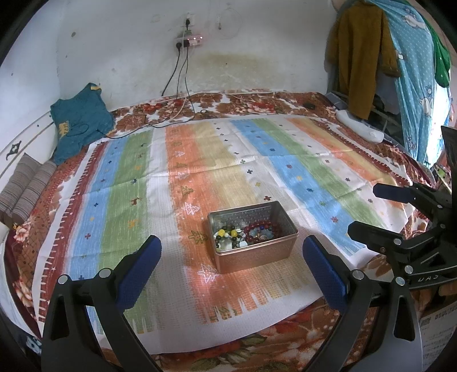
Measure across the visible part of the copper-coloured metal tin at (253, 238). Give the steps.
Actual span ~ 11.5 cm
Endpoints: (247, 205), (258, 266)
Apparent span = sqrt((258 - 247)**2 + (266 - 205)**2) = 62 px
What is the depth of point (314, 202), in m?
0.43
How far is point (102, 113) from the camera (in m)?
0.76
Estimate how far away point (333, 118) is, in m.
1.03
